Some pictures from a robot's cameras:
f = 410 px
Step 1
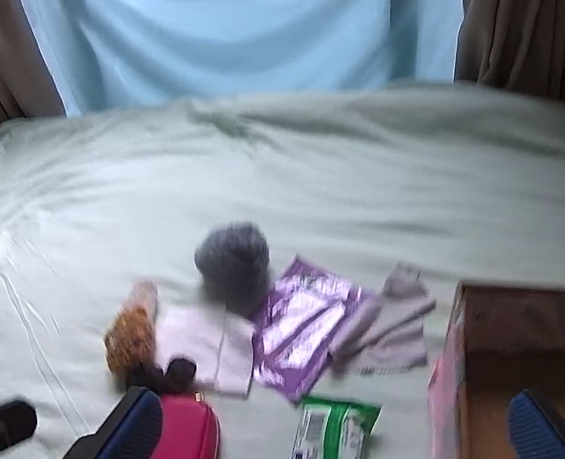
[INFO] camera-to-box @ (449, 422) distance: 263 millimetres
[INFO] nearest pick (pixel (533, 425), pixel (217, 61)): Pixel (533, 425)
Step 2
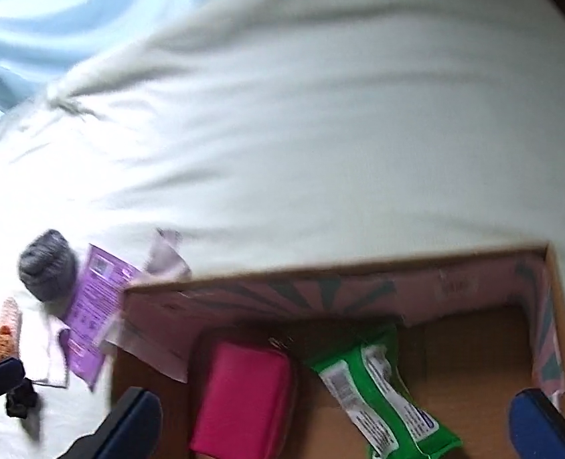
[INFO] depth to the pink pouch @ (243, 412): 288 millimetres
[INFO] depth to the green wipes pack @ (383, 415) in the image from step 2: 255 millimetres
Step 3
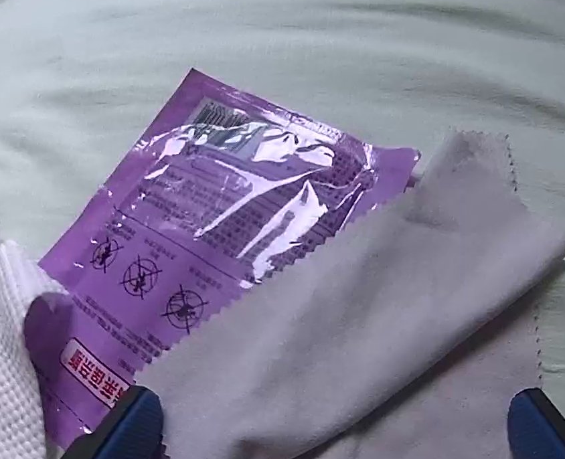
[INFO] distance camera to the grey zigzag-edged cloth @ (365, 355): 111 millimetres
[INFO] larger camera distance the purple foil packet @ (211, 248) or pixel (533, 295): The purple foil packet @ (211, 248)
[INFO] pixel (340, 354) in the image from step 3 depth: 112 millimetres
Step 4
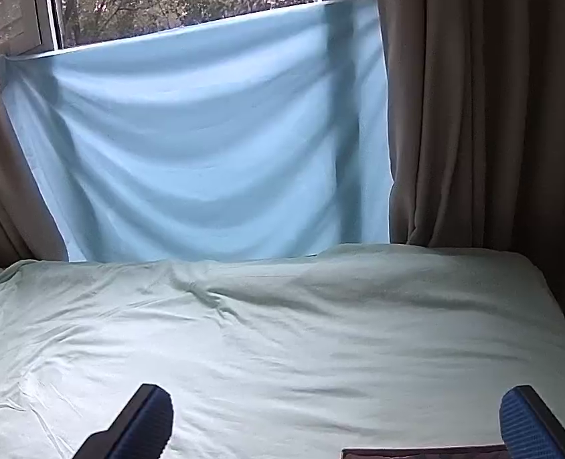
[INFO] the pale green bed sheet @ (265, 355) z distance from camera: 781 millimetres
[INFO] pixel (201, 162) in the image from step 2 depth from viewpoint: 481 millimetres
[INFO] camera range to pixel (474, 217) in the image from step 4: 949 millimetres
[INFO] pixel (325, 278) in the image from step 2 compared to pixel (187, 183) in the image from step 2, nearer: Pixel (325, 278) in the image from step 2
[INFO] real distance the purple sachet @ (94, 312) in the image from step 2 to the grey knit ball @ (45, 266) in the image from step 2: 89 millimetres
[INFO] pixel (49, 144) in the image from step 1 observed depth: 887 millimetres
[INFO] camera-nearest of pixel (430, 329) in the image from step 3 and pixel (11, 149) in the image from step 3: Pixel (430, 329) in the image from step 3
